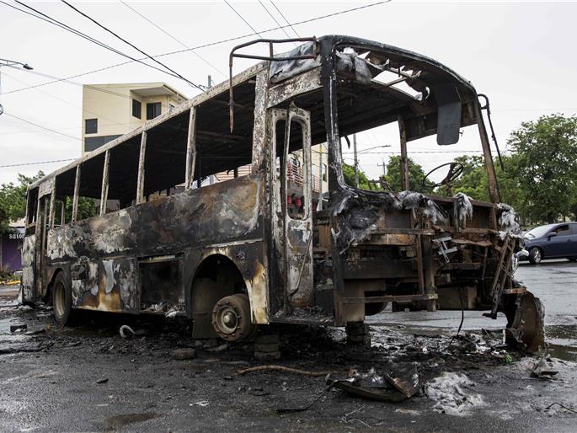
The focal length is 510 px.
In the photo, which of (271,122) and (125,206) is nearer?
(271,122)

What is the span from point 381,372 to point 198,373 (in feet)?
6.24

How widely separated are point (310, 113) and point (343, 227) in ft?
4.99

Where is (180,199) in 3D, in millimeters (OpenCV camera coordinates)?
(-1263, -202, 5962)

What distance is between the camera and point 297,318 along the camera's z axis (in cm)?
453

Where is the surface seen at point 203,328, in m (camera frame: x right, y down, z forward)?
(-0.97, 1.27, 5.79)

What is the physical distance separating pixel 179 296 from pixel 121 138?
2892 mm

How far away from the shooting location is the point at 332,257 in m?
4.37

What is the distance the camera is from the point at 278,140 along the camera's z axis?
18.5 feet

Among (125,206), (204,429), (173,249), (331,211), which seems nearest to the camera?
(204,429)

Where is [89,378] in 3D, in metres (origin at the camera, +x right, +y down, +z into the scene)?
(-1.95, 1.59, 4.99)

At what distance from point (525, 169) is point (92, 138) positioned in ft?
91.8

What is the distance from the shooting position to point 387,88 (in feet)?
17.2

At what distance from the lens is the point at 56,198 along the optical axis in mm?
9925

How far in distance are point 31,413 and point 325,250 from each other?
278 centimetres

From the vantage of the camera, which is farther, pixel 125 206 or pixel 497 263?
pixel 125 206

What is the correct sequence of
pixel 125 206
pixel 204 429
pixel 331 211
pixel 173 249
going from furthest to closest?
pixel 125 206
pixel 173 249
pixel 331 211
pixel 204 429

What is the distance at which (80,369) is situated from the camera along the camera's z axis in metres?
5.43

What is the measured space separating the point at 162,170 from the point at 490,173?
504cm

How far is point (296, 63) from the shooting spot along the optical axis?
4750 millimetres

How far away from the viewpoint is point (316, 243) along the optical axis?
5.16 meters

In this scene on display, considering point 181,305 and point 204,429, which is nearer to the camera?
point 204,429

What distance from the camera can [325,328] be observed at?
7314 millimetres
